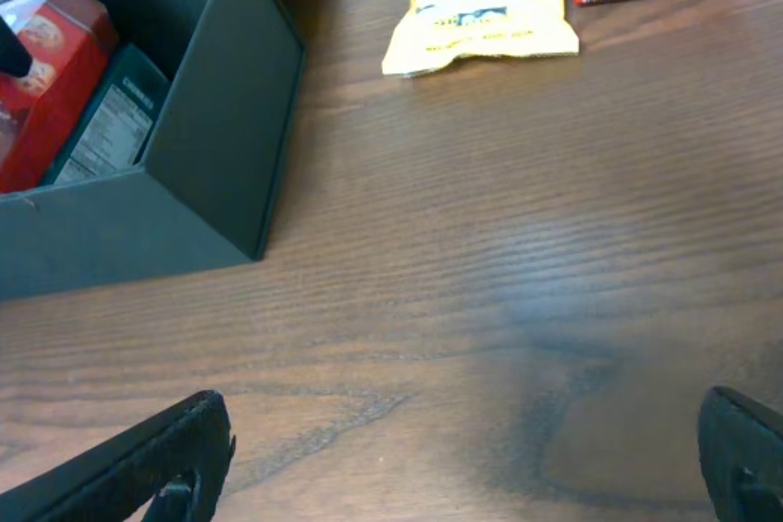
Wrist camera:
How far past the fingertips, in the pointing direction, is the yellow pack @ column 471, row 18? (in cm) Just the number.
23
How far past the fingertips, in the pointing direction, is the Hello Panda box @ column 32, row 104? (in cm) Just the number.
20
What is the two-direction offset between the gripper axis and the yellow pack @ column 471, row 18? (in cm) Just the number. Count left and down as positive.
(-1, -8)
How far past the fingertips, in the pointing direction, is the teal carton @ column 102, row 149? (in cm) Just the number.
22
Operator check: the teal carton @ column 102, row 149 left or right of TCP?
left
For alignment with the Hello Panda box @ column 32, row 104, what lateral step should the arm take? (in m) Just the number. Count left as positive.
0.24
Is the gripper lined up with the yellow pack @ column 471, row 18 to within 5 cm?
No
